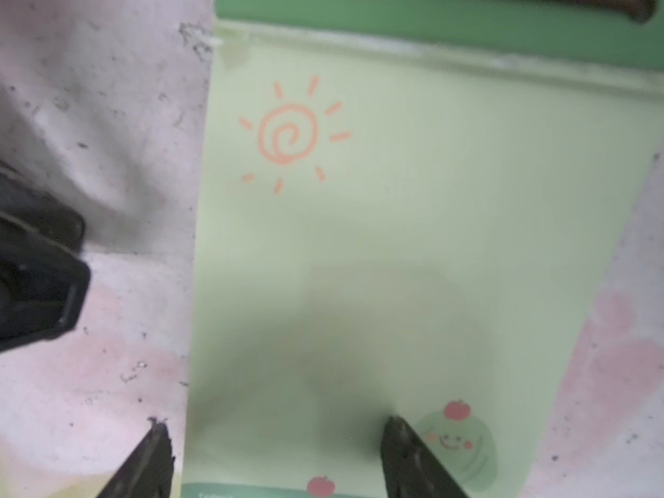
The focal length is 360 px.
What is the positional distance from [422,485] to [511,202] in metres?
0.057

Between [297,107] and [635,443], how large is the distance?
0.454ft

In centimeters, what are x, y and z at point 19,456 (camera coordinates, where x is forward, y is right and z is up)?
(9.9, -9.8, -6.1)

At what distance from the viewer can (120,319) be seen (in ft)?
0.298

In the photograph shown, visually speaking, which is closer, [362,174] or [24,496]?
[362,174]

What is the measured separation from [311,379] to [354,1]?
7.5 cm

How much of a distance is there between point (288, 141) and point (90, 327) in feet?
0.239

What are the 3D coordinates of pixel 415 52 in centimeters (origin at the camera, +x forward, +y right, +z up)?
(6.8, 1.4, 3.3)

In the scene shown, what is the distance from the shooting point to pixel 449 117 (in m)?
0.075

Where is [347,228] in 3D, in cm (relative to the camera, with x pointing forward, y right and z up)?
(7.9, 0.3, 0.4)

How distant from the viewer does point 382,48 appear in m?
0.067

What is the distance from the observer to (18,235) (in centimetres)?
5.3

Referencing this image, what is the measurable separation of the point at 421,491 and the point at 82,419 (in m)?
0.095

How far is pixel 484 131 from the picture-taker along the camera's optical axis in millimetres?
77

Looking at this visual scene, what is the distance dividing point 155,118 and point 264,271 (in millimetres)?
41

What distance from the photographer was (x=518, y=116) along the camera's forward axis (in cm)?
7.7

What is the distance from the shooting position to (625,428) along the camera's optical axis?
0.411 feet

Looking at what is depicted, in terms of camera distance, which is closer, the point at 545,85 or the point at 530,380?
the point at 545,85

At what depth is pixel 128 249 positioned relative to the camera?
85 millimetres

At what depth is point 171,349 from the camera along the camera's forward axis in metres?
0.096
